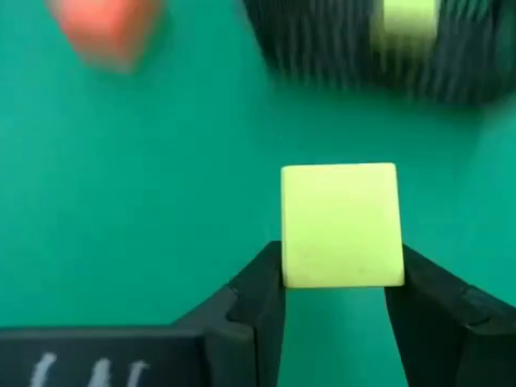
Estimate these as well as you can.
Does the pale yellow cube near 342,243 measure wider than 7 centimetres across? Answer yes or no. No
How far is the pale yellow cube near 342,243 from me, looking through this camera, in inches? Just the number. 3.3
